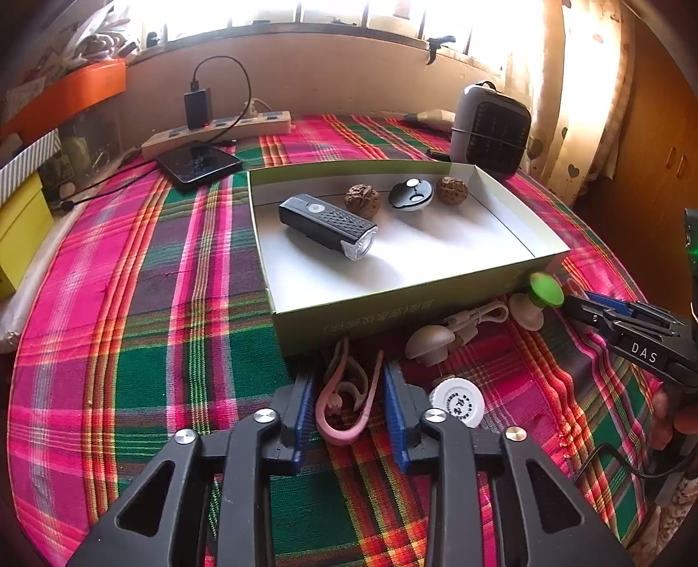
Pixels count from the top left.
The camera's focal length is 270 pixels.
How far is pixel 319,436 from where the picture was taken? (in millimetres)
109 millimetres

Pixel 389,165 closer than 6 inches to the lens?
no

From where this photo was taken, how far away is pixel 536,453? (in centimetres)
5.4 centimetres

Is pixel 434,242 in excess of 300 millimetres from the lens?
no

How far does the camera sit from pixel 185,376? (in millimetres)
117 millimetres

